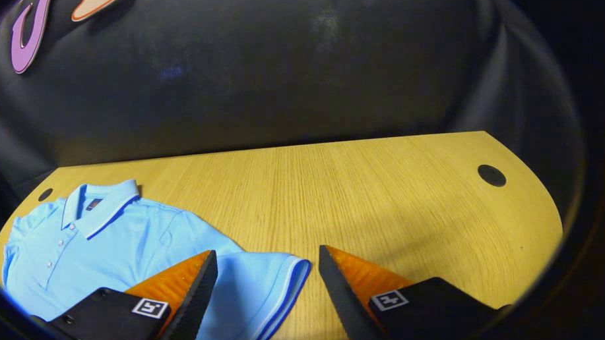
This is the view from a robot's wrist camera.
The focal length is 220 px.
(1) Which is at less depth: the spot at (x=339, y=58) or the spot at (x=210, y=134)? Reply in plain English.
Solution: Looks like the spot at (x=339, y=58).
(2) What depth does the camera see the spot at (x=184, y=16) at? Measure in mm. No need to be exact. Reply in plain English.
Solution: Approximately 169 millimeters.
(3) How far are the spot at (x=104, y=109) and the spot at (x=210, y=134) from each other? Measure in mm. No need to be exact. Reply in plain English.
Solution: Around 206 millimeters.
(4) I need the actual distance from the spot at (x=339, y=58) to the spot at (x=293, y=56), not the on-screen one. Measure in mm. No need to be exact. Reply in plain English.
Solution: Around 62 millimeters, point to point.
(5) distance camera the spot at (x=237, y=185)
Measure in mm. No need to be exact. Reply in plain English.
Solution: 224 millimeters.
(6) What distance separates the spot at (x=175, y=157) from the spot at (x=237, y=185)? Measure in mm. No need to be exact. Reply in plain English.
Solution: The distance is about 152 millimeters.
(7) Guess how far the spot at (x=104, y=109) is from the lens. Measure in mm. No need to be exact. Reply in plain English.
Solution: Roughly 218 millimeters.
